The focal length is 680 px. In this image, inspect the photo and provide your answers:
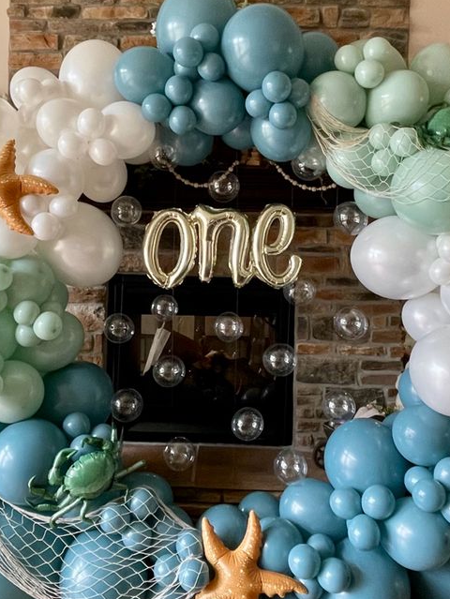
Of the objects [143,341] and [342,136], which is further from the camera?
[143,341]

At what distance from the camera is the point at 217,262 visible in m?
3.24

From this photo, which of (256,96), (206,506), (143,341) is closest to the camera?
(256,96)

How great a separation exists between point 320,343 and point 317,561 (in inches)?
53.4

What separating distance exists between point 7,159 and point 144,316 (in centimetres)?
164

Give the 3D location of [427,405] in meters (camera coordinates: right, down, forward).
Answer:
(0.60, 0.31, 2.08)

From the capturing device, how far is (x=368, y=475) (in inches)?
80.4

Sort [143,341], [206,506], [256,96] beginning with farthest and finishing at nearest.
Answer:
[143,341]
[206,506]
[256,96]

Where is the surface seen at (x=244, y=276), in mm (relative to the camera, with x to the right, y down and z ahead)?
(61, -76, 2170)

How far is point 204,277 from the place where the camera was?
2.17 meters

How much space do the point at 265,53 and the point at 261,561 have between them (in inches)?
56.7

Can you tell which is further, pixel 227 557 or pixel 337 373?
pixel 337 373

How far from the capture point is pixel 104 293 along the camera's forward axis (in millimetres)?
3123

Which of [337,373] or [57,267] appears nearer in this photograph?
[57,267]

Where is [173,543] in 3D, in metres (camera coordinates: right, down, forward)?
(-0.15, 0.70, 2.05)

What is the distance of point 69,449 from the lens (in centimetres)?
197

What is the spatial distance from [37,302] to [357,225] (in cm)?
103

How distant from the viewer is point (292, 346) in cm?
327

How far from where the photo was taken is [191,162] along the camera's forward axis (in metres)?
2.14

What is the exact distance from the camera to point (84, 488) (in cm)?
195

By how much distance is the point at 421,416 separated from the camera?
2022 millimetres

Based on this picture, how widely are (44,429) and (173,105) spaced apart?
102cm

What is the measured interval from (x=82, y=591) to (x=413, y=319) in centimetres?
125
